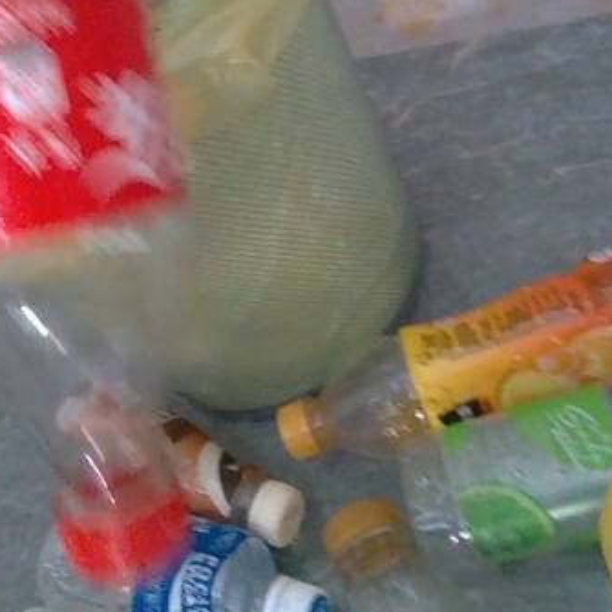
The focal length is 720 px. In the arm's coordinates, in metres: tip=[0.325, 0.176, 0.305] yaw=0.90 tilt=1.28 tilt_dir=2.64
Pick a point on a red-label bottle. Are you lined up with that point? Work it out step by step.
Red-label bottle: at (4, 121)
Spot straight below the gripper: below the image
Offset right in the image ≈ -0.033 m
Offset up in the image ≈ 0.064 m
Image right, in the arm's axes = (cos(yaw), sin(yaw)) = (cos(0.90), sin(0.90)) = (0.622, 0.783)
Image up, in the arm's axes = (-sin(yaw), cos(yaw)) = (-0.783, 0.622)
Move = offset right * image right + offset up * image up = -0.033 * (0.622, 0.783) + 0.064 * (-0.783, 0.622) = (-0.071, 0.014) m
Goal = tip + move = (0.325, 0.176) + (-0.071, 0.014) = (0.254, 0.190) m
Distance to move = sqrt((-0.071)^2 + 0.014^2) = 0.072 m
Lined up (within 0.02 m)? 0.072 >= 0.02, so no
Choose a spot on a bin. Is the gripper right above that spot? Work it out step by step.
Bin: at (295, 158)
Spot straight below the gripper: below the image
Offset right in the image ≈ -0.036 m
Offset up in the image ≈ 0.206 m
Image right, in the arm's axes = (cos(yaw), sin(yaw)) = (cos(0.90), sin(0.90)) = (0.622, 0.783)
Image up, in the arm's axes = (-sin(yaw), cos(yaw)) = (-0.783, 0.622)
Move = offset right * image right + offset up * image up = -0.036 * (0.622, 0.783) + 0.206 * (-0.783, 0.622) = (-0.184, 0.100) m
Goal = tip + move = (0.325, 0.176) + (-0.184, 0.100) = (0.141, 0.276) m
Distance to move = sqrt((-0.184)^2 + 0.100^2) = 0.209 m
Lined up (within 0.02 m)? 0.209 >= 0.02, so no
